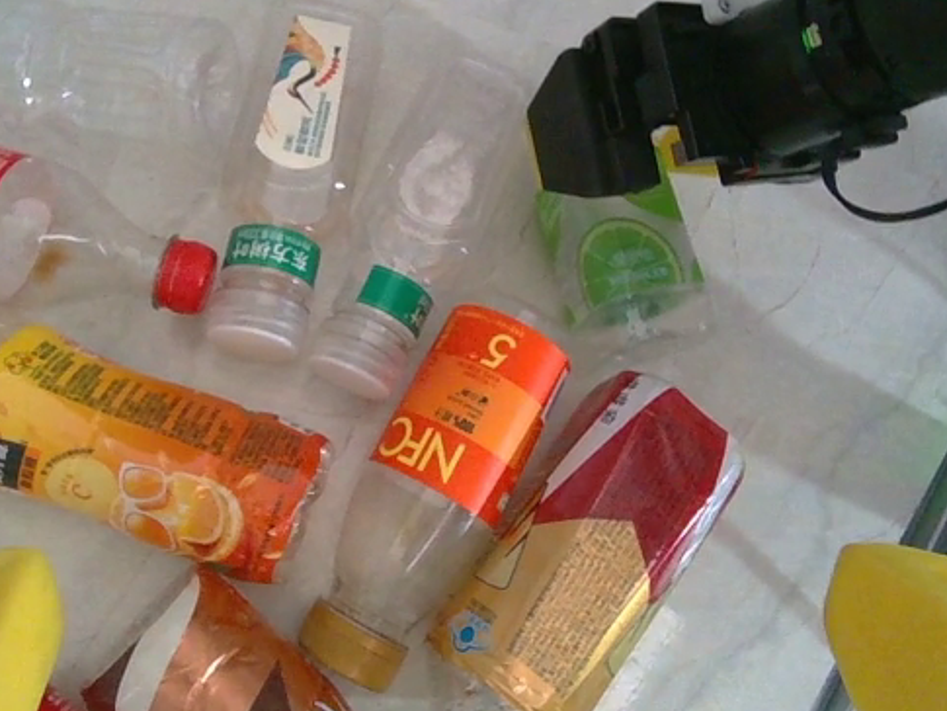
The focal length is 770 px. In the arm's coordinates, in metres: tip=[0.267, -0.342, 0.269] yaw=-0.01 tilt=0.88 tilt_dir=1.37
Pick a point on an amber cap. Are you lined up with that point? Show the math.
Amber cap: at (354, 647)
Where the gripper would land if lowered vertically: (317, 613)
Gap right in the picture ~ 0.013 m
Gap up in the picture ~ -0.012 m
Picture right, in the arm's axes = (cos(yaw), sin(yaw)) = (cos(-0.01), sin(-0.01)) = (1.000, -0.010)
Picture up, in the arm's axes = (-sin(yaw), cos(yaw)) = (0.010, 1.000)
Move = gap right * picture right + gap up * picture up = 0.013 * (1.000, -0.010) + (-0.012) * (0.010, 1.000) = (0.013, -0.012) m
Goal = tip + move = (0.267, -0.342) + (0.013, -0.012) = (0.280, -0.354) m
Distance to move = sqrt(0.013**2 + (-0.012)**2) = 0.018 m
Lined up (within 0.02 m)? 0.018 < 0.02, so yes
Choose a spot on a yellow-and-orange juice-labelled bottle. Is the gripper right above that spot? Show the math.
Yellow-and-orange juice-labelled bottle: at (135, 456)
Where the gripper would land if lowered vertically: (317, 613)
Gap right in the picture ~ -0.068 m
Gap up in the picture ~ 0.051 m
Picture right, in the arm's axes = (cos(yaw), sin(yaw)) = (cos(-0.01), sin(-0.01)) = (1.000, -0.010)
Picture up, in the arm's axes = (-sin(yaw), cos(yaw)) = (0.010, 1.000)
Move = gap right * picture right + gap up * picture up = -0.068 * (1.000, -0.010) + 0.051 * (0.010, 1.000) = (-0.067, 0.052) m
Goal = tip + move = (0.267, -0.342) + (-0.067, 0.052) = (0.200, -0.290) m
Distance to move = sqrt((-0.067)**2 + 0.052**2) = 0.085 m
Lined up (within 0.02 m)? 0.085 >= 0.02, so no
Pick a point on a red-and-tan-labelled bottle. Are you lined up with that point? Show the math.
Red-and-tan-labelled bottle: at (604, 549)
Where the gripper would land if lowered vertically: (317, 613)
Gap right in the picture ~ 0.102 m
Gap up in the picture ~ 0.021 m
Picture right, in the arm's axes = (cos(yaw), sin(yaw)) = (cos(-0.01), sin(-0.01)) = (1.000, -0.010)
Picture up, in the arm's axes = (-sin(yaw), cos(yaw)) = (0.010, 1.000)
Move = gap right * picture right + gap up * picture up = 0.102 * (1.000, -0.010) + 0.021 * (0.010, 1.000) = (0.102, 0.020) m
Goal = tip + move = (0.267, -0.342) + (0.102, 0.020) = (0.369, -0.322) m
Distance to move = sqrt(0.102**2 + 0.020**2) = 0.104 m
Lined up (within 0.02 m)? 0.104 >= 0.02, so no
